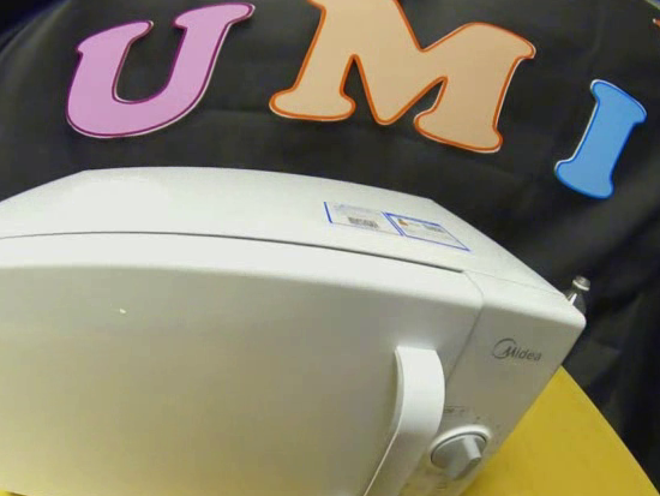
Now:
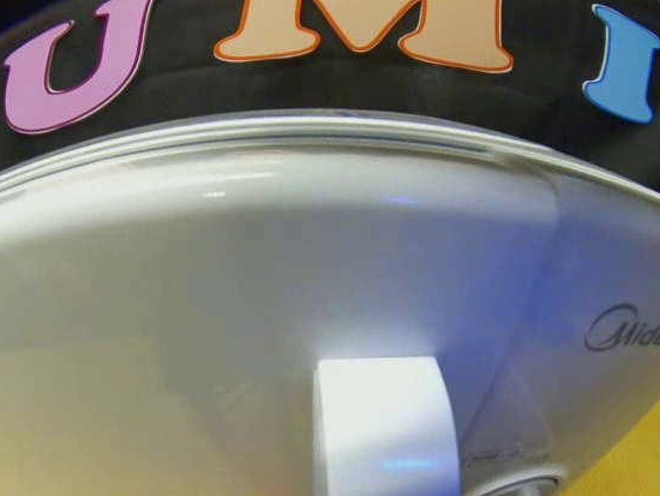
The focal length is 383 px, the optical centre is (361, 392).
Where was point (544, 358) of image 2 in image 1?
[470, 362]
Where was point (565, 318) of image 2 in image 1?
[479, 346]
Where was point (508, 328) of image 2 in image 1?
[455, 347]
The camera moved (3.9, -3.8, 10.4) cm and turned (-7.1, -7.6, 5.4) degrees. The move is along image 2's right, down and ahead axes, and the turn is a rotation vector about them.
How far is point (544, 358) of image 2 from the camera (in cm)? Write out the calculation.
Match in image 1: (470, 362)
Lens distortion: too large to triangulate
Estimated depth ≈ 7.3 cm
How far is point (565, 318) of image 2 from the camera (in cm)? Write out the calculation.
Match in image 1: (479, 346)
Lens distortion: too large to triangulate
Estimated depth ≈ 6.5 cm
